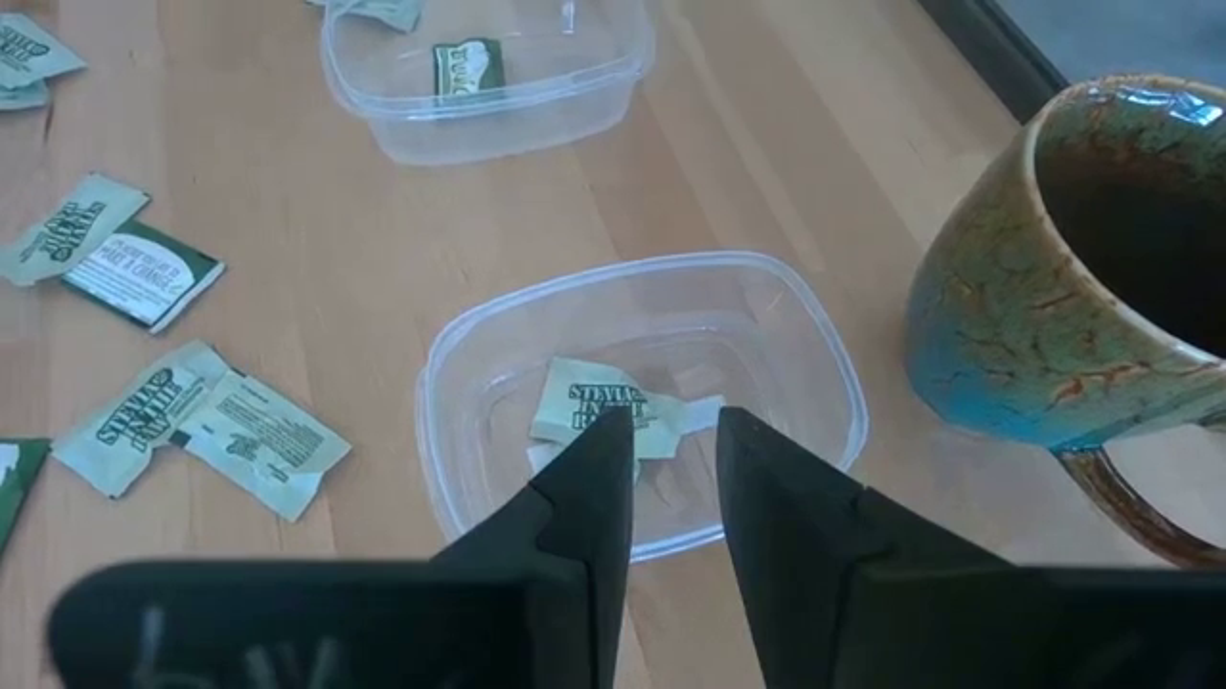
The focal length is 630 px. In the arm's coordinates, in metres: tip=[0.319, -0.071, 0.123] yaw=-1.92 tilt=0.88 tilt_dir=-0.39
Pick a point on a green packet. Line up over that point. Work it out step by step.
Green packet: at (470, 73)
Spot straight below the gripper: (624, 577)
Offset right in the image ~ -0.080 m
Offset up in the image ~ 0.241 m
Image right, in the arm's axes = (cos(yaw), sin(yaw)) = (cos(-1.92), sin(-1.92)) = (-0.342, -0.940)
Image up, in the arm's axes = (-sin(yaw), cos(yaw)) = (0.940, -0.342)
Move = offset right * image right + offset up * image up = -0.080 * (-0.342, -0.940) + 0.241 * (0.940, -0.342) = (0.254, -0.007) m
Target = tip + move = (0.319, -0.071) + (0.254, -0.007) = (0.573, -0.078) m
Distance to move = sqrt(0.254**2 + (-0.007)**2) = 0.254 m
Lined up before the move (within 0.02 m)? 0.254 >= 0.02, so no
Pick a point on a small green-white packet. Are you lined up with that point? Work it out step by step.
Small green-white packet: at (142, 274)
Spot straight below the gripper: (624, 577)
Offset right in the image ~ -0.207 m
Offset up in the image ~ 0.117 m
Image right, in the arm's axes = (cos(yaw), sin(yaw)) = (cos(-1.92), sin(-1.92)) = (-0.342, -0.940)
Image up, in the arm's axes = (-sin(yaw), cos(yaw)) = (0.940, -0.342)
Move = offset right * image right + offset up * image up = -0.207 * (-0.342, -0.940) + 0.117 * (0.940, -0.342) = (0.181, 0.155) m
Target = tip + move = (0.319, -0.071) + (0.181, 0.155) = (0.500, 0.084) m
Distance to move = sqrt(0.181**2 + 0.155**2) = 0.238 m
Lined up (within 0.02 m)? 0.238 >= 0.02, so no
